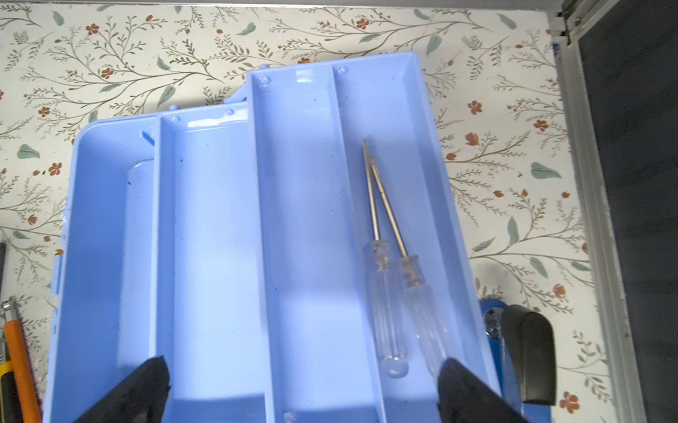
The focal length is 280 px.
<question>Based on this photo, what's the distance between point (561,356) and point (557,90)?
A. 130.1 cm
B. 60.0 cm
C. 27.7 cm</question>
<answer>C</answer>
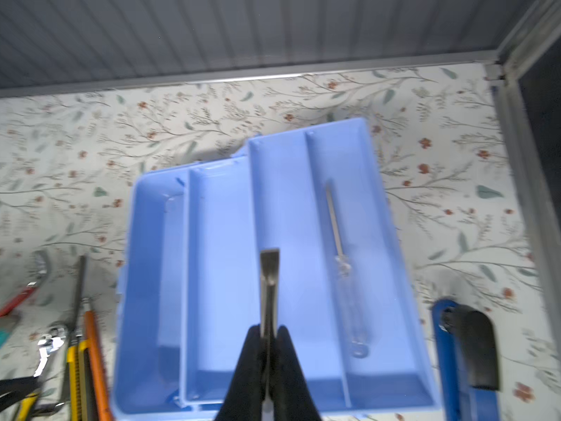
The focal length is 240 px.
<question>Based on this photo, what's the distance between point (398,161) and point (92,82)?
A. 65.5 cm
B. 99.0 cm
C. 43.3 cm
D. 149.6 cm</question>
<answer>A</answer>
